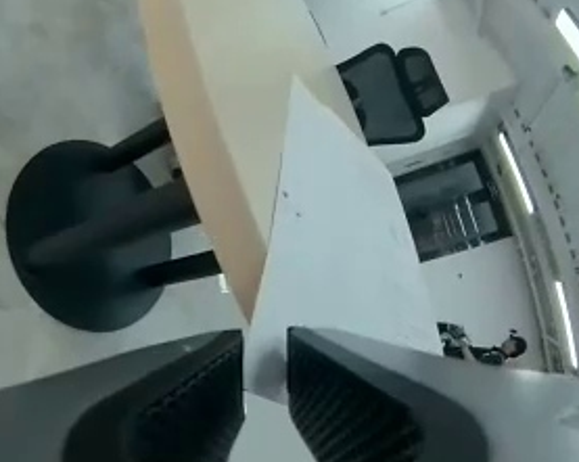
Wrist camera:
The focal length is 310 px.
nearer the camera? the surface at column 419, row 59 or the surface at column 11, row 153 -> The nearer one is the surface at column 11, row 153.
In three-dimensional space, how far apart are the surface at column 28, row 97 and the surface at column 473, row 318 (inches)? -> Around 258 inches.
Could you estimate how far the surface at column 28, row 97 is from the camera (inches)? -> I'd estimate 26 inches.
How far apart, point to point, are the surface at column 11, row 153 and the surface at column 195, row 272 (inches)? -> It comes to 24 inches.
Compute the depth of the surface at column 195, row 272 in camera coordinates. In inches, please. -> About 35 inches from the camera.
Guess how far the surface at column 473, row 318 is from the lens. In inches, please. -> Maybe 213 inches.
